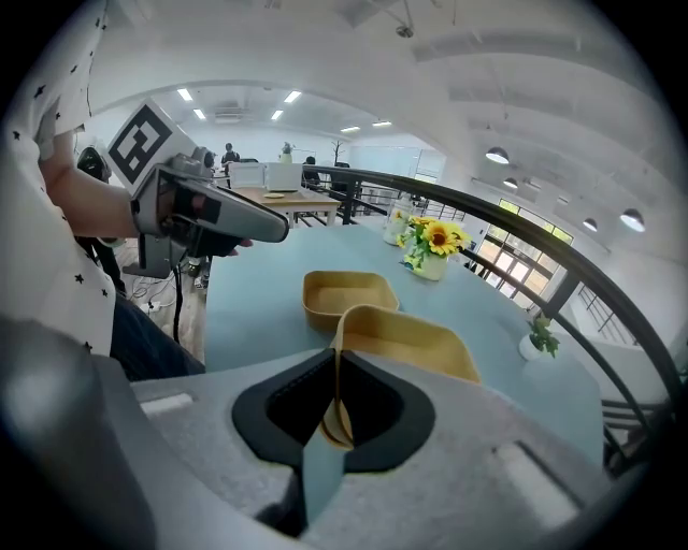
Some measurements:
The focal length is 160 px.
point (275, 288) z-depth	32.9 centimetres
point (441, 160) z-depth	371.1 centimetres
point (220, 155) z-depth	316.0 centimetres
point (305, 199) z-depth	112.7 centimetres
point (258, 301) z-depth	29.2 centimetres
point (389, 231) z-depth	59.0 centimetres
